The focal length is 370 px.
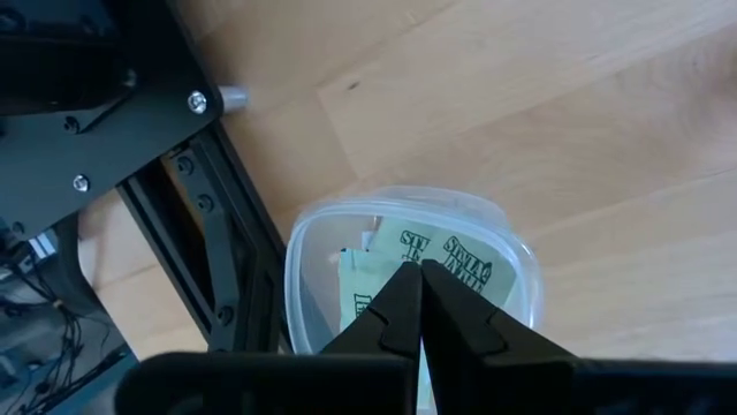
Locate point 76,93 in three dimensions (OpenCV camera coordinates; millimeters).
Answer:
(-126, -50, 157)

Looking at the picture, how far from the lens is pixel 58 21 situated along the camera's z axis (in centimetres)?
13.5

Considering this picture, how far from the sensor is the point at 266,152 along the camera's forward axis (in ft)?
0.638

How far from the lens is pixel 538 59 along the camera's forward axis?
0.142m

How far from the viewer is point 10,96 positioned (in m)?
0.136

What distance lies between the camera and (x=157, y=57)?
166mm

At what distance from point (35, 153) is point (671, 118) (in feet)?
1.048

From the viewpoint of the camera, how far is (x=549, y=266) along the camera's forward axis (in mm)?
165

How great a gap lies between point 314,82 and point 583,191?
12.7 centimetres

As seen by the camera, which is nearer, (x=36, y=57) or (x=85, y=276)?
(x=36, y=57)

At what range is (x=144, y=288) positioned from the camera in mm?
271

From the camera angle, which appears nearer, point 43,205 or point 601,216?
point 601,216

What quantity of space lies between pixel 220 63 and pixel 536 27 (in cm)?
14.5

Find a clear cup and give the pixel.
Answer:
(402, 249)

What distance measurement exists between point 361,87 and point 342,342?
133 millimetres

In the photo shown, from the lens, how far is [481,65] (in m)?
0.149

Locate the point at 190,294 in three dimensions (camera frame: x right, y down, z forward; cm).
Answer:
(-10.9, 5.0, 22.3)
